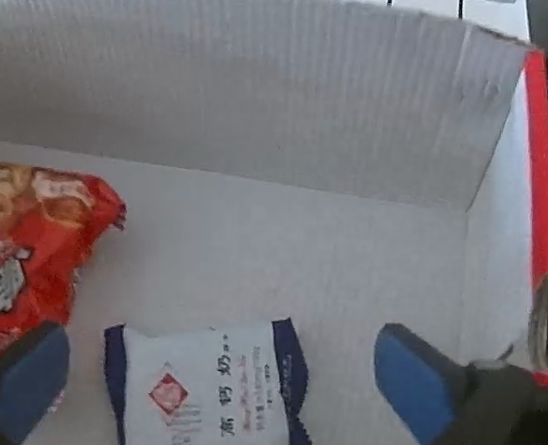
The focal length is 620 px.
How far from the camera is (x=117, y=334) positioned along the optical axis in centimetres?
25.0

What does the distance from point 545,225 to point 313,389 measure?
123mm

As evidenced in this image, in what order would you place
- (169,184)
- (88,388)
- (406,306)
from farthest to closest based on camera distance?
1. (169,184)
2. (406,306)
3. (88,388)

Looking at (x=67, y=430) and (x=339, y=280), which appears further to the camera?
(x=339, y=280)

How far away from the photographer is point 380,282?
0.277m

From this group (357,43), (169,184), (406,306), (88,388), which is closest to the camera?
(357,43)

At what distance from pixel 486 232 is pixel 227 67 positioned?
0.125 m

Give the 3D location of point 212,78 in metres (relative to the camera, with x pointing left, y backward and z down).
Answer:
(0.025, -0.255, -0.061)

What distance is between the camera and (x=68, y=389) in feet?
0.807

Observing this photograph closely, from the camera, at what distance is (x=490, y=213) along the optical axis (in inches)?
9.42

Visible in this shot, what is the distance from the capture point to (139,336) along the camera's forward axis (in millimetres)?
248

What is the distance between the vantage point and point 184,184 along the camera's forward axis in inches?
11.94

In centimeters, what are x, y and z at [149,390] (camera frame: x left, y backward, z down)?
(4.7, -23.1, 6.5)

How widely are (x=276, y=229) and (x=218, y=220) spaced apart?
2.8cm

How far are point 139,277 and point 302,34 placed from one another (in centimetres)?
13.0

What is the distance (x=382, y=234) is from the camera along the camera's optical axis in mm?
289

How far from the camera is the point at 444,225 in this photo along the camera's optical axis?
0.950 feet

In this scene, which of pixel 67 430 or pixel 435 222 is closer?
pixel 67 430

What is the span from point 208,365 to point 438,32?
153 mm

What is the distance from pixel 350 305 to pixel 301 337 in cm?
2.6

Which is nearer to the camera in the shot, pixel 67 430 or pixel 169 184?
pixel 67 430

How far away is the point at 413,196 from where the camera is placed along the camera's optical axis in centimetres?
29.0

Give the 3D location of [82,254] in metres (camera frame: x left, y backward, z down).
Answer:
(0.083, -0.260, 0.014)
